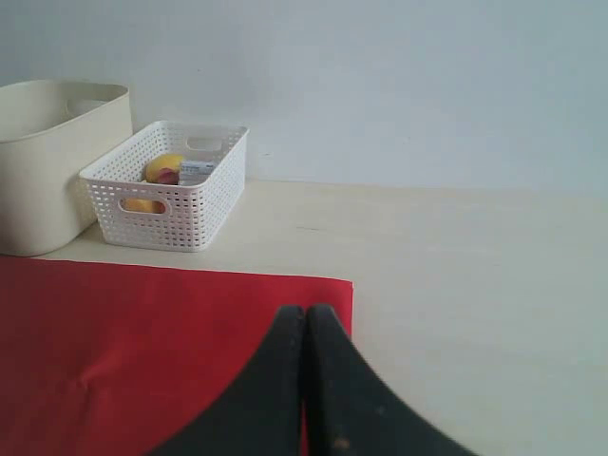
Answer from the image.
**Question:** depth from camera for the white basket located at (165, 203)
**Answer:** It's about 513 mm away.

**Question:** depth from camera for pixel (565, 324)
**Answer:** It's about 448 mm away.

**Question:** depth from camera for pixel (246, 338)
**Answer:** It's about 413 mm away.

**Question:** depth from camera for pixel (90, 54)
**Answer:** It's about 663 mm away.

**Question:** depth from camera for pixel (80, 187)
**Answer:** It's about 552 mm away.

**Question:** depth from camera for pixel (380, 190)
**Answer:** It's about 696 mm away.

